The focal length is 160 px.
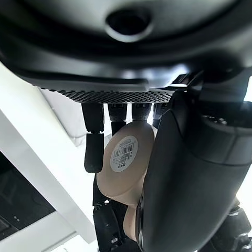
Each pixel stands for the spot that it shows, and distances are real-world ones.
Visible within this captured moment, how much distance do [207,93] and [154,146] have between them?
3.5 centimetres

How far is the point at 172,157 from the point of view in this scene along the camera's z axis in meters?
0.064

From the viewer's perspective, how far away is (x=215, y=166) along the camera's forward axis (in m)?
0.056

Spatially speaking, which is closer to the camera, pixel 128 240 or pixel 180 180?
pixel 180 180

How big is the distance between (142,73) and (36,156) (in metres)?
0.327

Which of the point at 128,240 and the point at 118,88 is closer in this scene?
the point at 118,88

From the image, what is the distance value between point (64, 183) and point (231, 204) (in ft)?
1.253

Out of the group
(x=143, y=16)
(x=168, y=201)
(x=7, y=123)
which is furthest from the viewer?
(x=7, y=123)

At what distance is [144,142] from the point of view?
12.0 cm

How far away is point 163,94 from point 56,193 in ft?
1.206

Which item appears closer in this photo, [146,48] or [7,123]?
[146,48]

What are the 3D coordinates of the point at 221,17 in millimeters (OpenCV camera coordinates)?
(26, -30, 44)

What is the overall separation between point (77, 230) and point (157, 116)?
1.404 feet

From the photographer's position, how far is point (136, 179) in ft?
0.350

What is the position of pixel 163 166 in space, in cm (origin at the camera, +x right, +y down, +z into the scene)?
(1.7, 1.8, 6.9)

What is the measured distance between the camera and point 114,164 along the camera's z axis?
0.133 meters

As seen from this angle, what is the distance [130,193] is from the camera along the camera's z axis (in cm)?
10.8

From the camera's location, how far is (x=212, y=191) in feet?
0.196

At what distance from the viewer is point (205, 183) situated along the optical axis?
0.194ft

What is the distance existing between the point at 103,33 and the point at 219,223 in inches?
3.47

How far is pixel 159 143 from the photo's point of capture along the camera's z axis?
0.073 metres

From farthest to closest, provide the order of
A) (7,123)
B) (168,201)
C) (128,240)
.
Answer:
(7,123) → (128,240) → (168,201)

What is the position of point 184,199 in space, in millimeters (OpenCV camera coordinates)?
(24, 31, 64)
